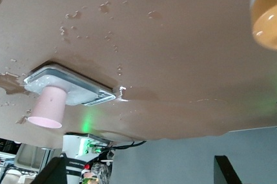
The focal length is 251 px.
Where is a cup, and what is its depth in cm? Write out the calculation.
Pixel: (49, 109)
Edges: (43, 127), (53, 86)
Apparent span = sqrt((53 - 43)^2 + (127 - 86)^2) = 42 px
True span: about 10.0 cm
Depth = focal length * true span / apparent span = 251 * 10.0 / 42 = 59.8 cm
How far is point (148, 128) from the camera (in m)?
1.026
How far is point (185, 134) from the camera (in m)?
1.050
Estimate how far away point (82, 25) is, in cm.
44.4
